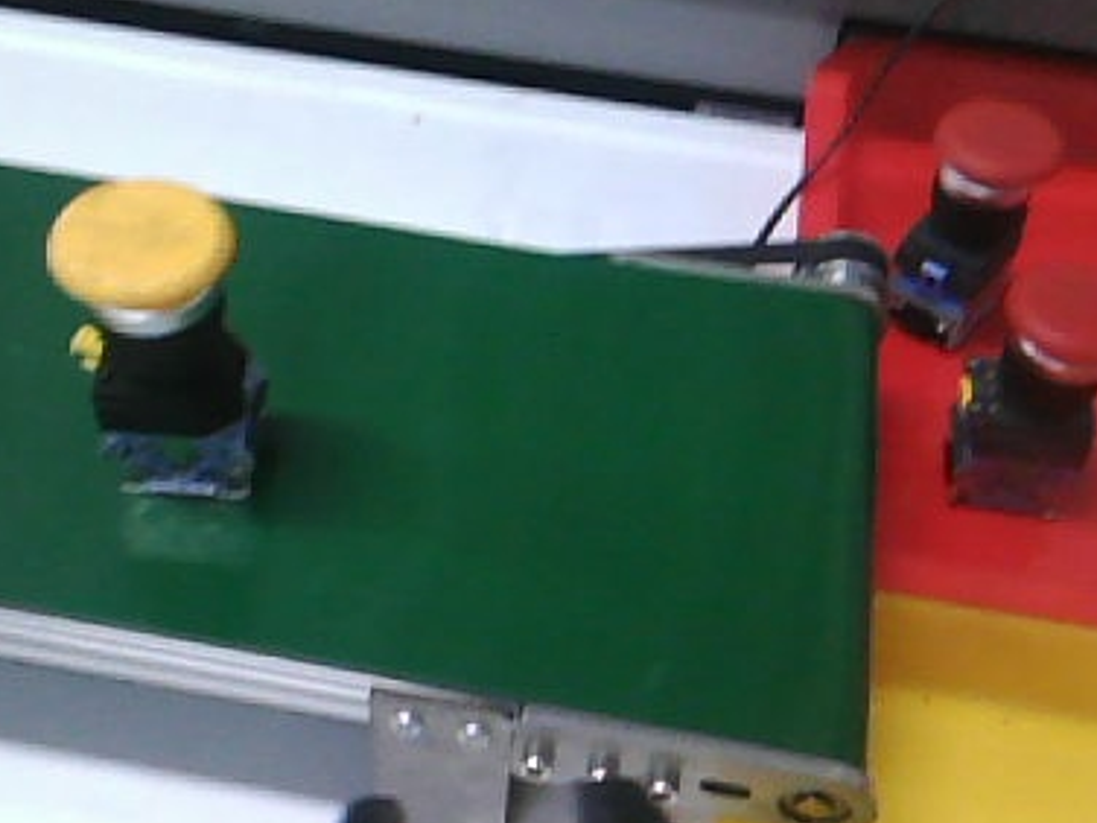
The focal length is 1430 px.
<question>Pulled directly away from the camera, would the yellow button seen at <144, 243> lead the way ahead of the red button seen at <1005, 147>?
A. yes B. no</question>
<answer>B. no</answer>
<question>Would `dist(the yellow button seen at <144, 243>) < dist(the red button seen at <1005, 147>)` evaluate to true, with dist measured from the camera?
A. no B. yes</question>
<answer>B. yes</answer>
<question>A curtain is lowered over the photo from its top edge. Which of the metal bracket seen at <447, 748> or the red button seen at <1005, 147> gets covered first?
A. the metal bracket B. the red button</question>
<answer>B. the red button</answer>
<question>From the camera's view, does putting your hand on the right side of the red button seen at <1005, 147> and pushing move the red button seen at <1005, 147> toward the yellow button seen at <144, 243>?
A. yes B. no</question>
<answer>A. yes</answer>
<question>If the yellow button seen at <144, 243> and the red button seen at <1005, 147> swapped places, which way would the red button seen at <1005, 147> have to move across the image, left or right?
A. right B. left</question>
<answer>B. left</answer>
